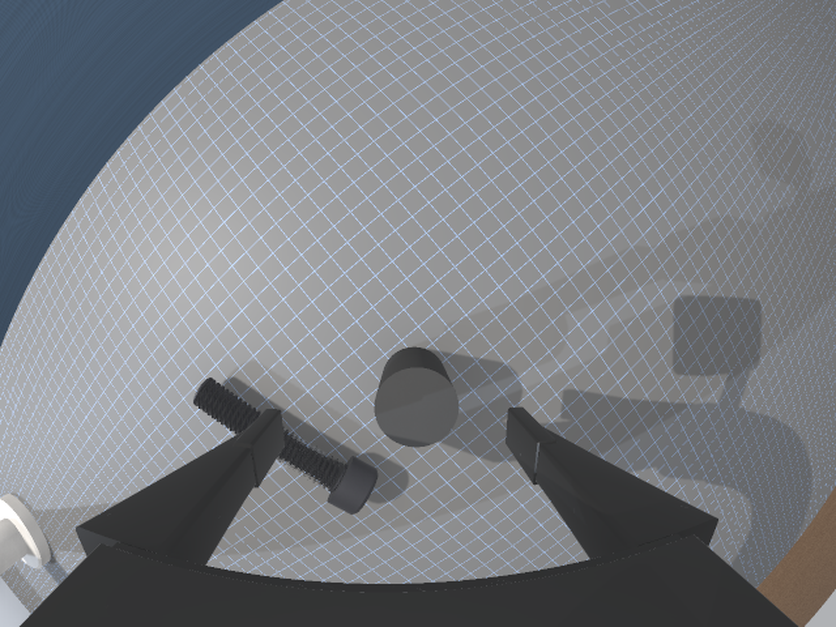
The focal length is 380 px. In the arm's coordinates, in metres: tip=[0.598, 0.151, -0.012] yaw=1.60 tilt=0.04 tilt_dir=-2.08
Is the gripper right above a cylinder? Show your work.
Cylinder: pixel (416, 399)
Spot straight below the gripper: (395, 425)
Gap right in the image ≈ 0.008 m
Gap up in the image ≈ 0.012 m
Image right, in the arm's axes = (cos(yaw), sin(yaw)) = (cos(1.60), sin(1.60)) = (-0.029, 1.000)
Image up, in the arm's axes = (-sin(yaw), cos(yaw)) = (-1.000, -0.029)
Move = gap right * image right + gap up * image up = 0.008 * (-0.029, 1.000) + 0.012 * (-1.000, -0.029) = (-0.012, 0.008) m
Goal = tip + move = (0.598, 0.151) + (-0.012, 0.008) = (0.586, 0.159) m
Length of the move = sqrt((-0.012)^2 + 0.008^2) = 0.014 m
Lined up (within 0.02 m)? 0.014 < 0.02, so yes
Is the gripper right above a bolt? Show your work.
Bolt: pixel (335, 474)
Spot straight below the gripper: (395, 425)
Gap right in the image ≈ -0.034 m
Gap up in the image ≈ -0.042 m
Image right, in the arm's axes = (cos(yaw), sin(yaw)) = (cos(1.60), sin(1.60)) = (-0.029, 1.000)
Image up, in the arm's axes = (-sin(yaw), cos(yaw)) = (-1.000, -0.029)
Move = gap right * image right + gap up * image up = -0.034 * (-0.029, 1.000) + (-0.042) * (-1.000, -0.029) = (0.043, -0.033) m
Goal = tip + move = (0.598, 0.151) + (0.043, -0.033) = (0.641, 0.118) m
Length of the move = sqrt(0.043^2 + (-0.033)^2) = 0.054 m
Lined up (within 0.02 m)? 0.054 >= 0.02, so no
